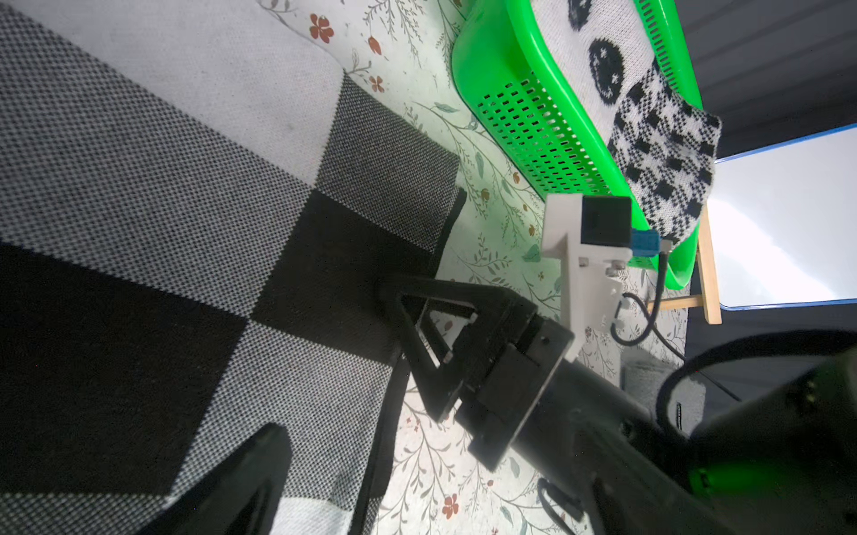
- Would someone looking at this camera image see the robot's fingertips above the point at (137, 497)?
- yes
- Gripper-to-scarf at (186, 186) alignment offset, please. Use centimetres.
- 12.2 cm left, 5.3 cm up
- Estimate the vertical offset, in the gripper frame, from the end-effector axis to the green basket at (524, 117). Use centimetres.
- 7.9 cm up
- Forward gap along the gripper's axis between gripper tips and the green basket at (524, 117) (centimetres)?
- 20.2 cm
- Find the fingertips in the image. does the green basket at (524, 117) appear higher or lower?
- higher
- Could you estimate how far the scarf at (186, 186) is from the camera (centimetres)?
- 15.2 cm
